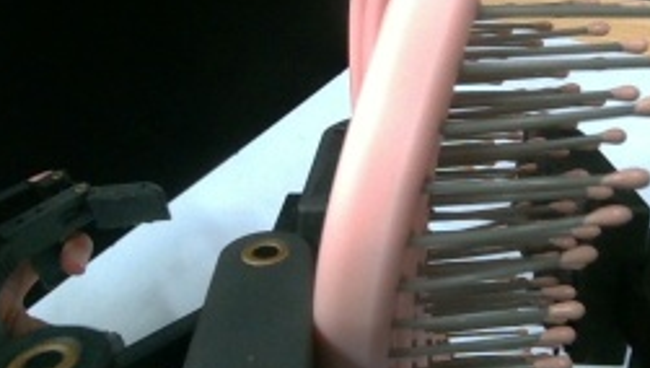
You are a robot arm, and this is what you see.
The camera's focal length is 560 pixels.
Q1. What is the depth value of the surface at column 169, row 276?
A) 219 mm
B) 436 mm
C) 110 mm
A1. B)

Q2. What's the distance from my viewpoint to the surface at column 221, row 133?
A) 592 mm
B) 1240 mm
C) 135 mm
D) 282 mm
A2. B)

Q3. I need the actual distance from the surface at column 102, row 60 to the surface at column 221, row 133, not the on-screen one.
A) 500 mm
B) 286 mm
A3. B)

Q4. Tell me which of the surface at column 81, row 247 and the surface at column 102, row 60 sits nearer to the lens.
A) the surface at column 102, row 60
B) the surface at column 81, row 247
A4. B)

Q5. How far apart are the surface at column 81, row 247 and the surface at column 169, row 276 in real space, point to point?
A) 109 mm
B) 71 mm
C) 46 mm
A5. A)

